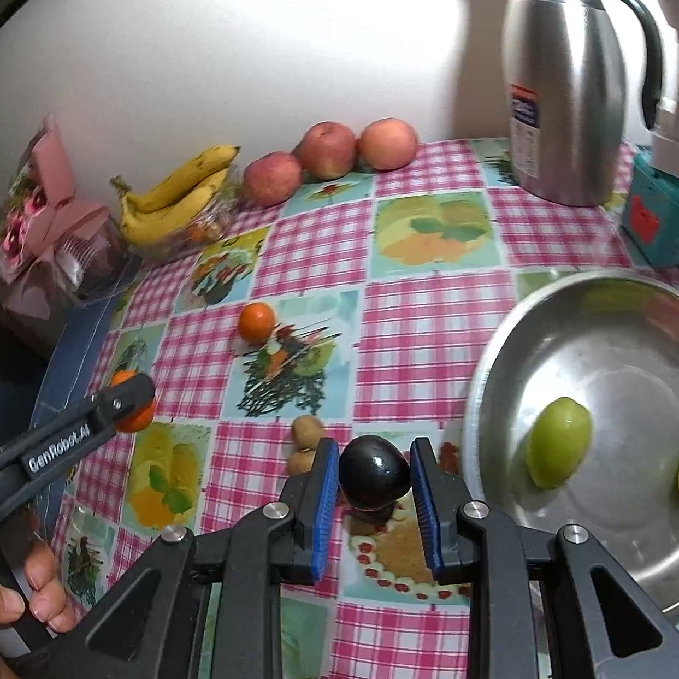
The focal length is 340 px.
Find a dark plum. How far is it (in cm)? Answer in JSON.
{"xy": [373, 473], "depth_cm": 11.7}
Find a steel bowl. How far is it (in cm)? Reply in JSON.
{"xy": [645, 314], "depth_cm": 18.7}
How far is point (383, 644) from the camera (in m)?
0.154
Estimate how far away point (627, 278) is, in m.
0.185
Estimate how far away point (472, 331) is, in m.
0.239
